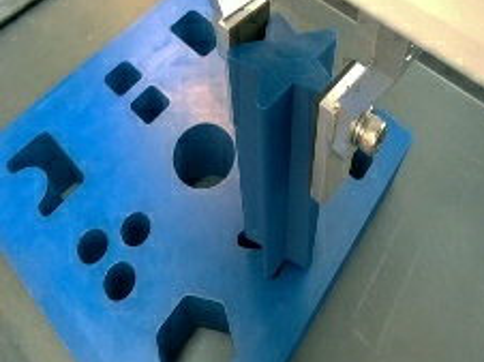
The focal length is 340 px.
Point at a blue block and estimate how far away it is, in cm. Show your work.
Pixel: (123, 221)
Edge pixels: (20, 115), (309, 325)
Apparent span = √((309 - 20)² + (325 - 115)²) = 357 px
True span ≈ 23.6 cm
Distance from the camera = focal length × true span / apparent span = 340 × 23.6 / 357 = 22.5 cm
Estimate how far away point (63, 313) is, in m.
0.19
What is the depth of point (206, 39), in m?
0.31
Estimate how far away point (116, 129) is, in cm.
24.2
